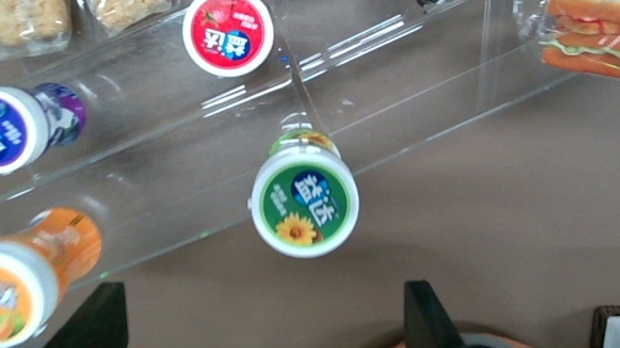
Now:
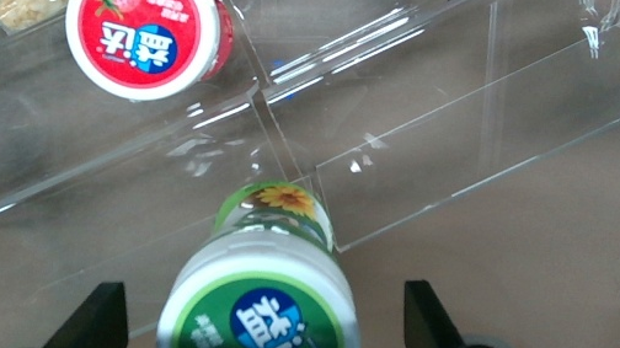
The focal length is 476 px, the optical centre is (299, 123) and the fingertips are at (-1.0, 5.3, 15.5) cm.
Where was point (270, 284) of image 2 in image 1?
[312, 168]
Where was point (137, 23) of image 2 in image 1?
[226, 30]
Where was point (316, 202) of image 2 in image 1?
[332, 143]
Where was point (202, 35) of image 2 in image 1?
[265, 37]
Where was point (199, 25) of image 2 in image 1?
[264, 30]
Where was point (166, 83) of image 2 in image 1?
[243, 66]
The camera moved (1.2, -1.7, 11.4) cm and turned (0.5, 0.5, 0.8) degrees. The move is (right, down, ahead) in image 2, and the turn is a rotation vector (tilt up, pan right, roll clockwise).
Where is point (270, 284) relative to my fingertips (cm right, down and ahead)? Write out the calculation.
Same point in image 1: (312, 168)
Lens distortion: small
Without the rotation = (312, 168) rotated by (-0.5, -0.5, -0.8) degrees = (309, 172)
Shift in y = 172 − 284 = -112 px
Pixels from centre = 172 − 123 = 49 px
Depth = (focal length × move down − pixels from centre × move ahead) / shift = (476 × (-1.7) − 49 × 11.4) / (-112) = (-809.2 − 558.6) / (-112) = -1367.8 / (-112) = 12.2 cm
Right of the camera = (x − centre x) × depth / focal length = (270 − 299) × 12.2 / 476 = -0.7 cm
Down from the camera = (y − centre y) × depth / focal length = (284 − 123) × 12.2 / 476 = 4.1 cm
From the fingertips = (right, down, depth) − fingertips = (-0.7, 4.1, 12.2) − (-1.0, 5.3, 15.5) = (0.3, -1.2, -3.3) cm
Between the fingers? maybe
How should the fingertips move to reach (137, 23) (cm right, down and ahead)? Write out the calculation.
Same point in image 1: (226, 30)
Lens distortion: small
Without the rotation = (226, 30) rotated by (-0.5, -0.5, -0.8) degrees = (221, 35)
Shift in x = 221 − 137 = 84 px
Pixels from centre = 221 − 299 = -78 px
Depth = (focal length × move right − pixels from centre × move ahead) / shift = (476 × 1.2 − (-78) × 11.4) / 84 = (571.2 − (-889.2)) / 84 = 1460.4 / 84 = 17.4 cm
Right of the camera = (x − centre x) × depth / focal length = (137 − 299) × 17.4 / 476 = -5.9 cm
Down from the camera = (y − centre y) × depth / focal length = (23 − 123) × 17.4 / 476 = -3.7 cm
From the fingertips = (right, down, depth) − fingertips = (-5.9, -3.7, 17.4) − (-1.0, 5.3, 15.5) = (-4.9, -9.0, 1.9) cm
Between the fingers? no
